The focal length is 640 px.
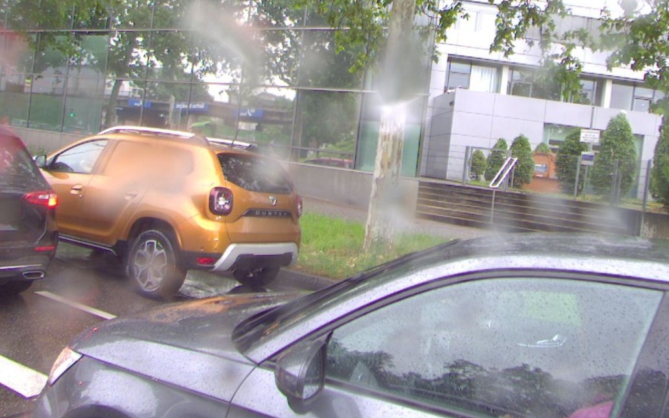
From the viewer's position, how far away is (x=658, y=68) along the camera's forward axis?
8559mm

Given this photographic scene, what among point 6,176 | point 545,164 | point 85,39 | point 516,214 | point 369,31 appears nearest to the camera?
point 6,176

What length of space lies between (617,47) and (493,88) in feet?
124

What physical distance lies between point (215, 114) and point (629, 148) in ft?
46.4

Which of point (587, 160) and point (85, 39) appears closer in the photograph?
point (587, 160)

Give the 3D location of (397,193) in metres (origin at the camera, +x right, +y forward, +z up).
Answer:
(1.00, 10.03, 0.24)

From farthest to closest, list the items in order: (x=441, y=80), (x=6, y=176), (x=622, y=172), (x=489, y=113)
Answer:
(x=441, y=80) → (x=489, y=113) → (x=622, y=172) → (x=6, y=176)

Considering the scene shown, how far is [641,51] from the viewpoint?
8488mm

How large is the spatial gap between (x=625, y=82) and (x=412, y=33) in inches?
1598

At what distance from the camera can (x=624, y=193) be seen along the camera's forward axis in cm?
2002

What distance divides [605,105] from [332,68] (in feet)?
81.0

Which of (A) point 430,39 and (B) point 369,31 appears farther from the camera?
(A) point 430,39

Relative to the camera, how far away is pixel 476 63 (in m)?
44.3

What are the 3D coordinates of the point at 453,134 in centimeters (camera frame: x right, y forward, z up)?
(704, 3729, 420)

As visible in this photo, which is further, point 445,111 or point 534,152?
point 445,111

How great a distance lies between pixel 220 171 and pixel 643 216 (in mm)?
13035

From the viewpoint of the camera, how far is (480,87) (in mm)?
44783

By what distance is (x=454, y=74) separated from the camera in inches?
1745

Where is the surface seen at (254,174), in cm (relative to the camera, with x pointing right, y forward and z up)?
(-85, 684, 36)

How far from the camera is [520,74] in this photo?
45112mm

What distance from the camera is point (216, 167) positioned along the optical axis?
643 cm

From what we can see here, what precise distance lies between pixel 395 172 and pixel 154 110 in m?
17.9

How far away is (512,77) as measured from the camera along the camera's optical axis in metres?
44.6
